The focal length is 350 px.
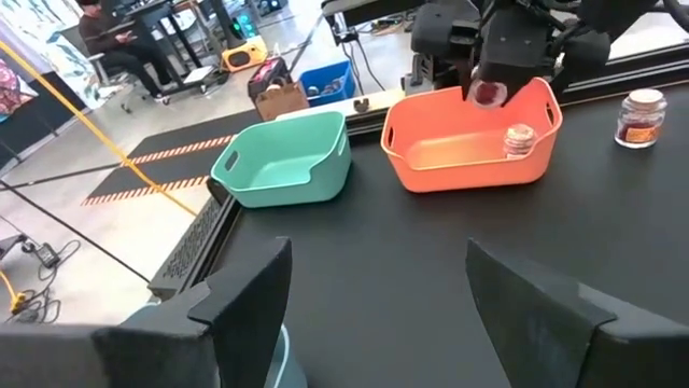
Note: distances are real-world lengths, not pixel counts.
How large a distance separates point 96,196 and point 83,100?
8.866 feet

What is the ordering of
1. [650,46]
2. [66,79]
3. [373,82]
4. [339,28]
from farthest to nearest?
[66,79] → [373,82] → [339,28] → [650,46]

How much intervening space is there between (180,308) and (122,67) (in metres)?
4.825

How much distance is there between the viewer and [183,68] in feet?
13.944

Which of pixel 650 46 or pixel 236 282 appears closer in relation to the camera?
pixel 236 282

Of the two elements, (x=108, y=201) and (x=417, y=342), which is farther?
(x=108, y=201)

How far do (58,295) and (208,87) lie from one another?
2.767 meters

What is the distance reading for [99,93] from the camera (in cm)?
478.7

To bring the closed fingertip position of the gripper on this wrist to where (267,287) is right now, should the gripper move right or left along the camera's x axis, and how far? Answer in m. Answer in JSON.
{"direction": "left", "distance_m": 0.029}

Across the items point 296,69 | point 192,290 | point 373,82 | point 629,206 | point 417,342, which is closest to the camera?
point 192,290

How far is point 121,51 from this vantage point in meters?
3.789

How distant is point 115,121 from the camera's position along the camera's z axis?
4.328 m

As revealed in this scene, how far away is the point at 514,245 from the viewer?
0.369 m

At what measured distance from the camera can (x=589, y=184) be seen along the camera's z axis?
395 millimetres

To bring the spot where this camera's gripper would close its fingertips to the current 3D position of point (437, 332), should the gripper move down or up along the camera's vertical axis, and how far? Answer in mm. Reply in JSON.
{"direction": "down", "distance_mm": 108}

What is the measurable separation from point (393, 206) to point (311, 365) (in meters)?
0.222

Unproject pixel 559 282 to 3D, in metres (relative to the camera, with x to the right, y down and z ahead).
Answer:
(0.045, 0.018, 0.074)

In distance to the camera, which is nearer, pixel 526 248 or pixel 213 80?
pixel 526 248

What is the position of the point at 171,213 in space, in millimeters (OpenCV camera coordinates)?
(-1171, 110, 2314)

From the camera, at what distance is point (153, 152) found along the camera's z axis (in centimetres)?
317.9

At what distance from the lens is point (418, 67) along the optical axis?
21.70 inches

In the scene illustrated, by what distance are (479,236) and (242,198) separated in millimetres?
347

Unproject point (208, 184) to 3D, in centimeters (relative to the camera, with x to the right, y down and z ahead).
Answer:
(-24.8, -2.2, 62.0)

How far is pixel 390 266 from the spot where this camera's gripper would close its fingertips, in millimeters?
298

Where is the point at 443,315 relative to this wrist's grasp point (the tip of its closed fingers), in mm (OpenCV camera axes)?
(83, 95, 228)

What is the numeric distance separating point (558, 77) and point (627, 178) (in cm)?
18.7

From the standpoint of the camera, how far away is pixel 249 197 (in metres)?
0.535
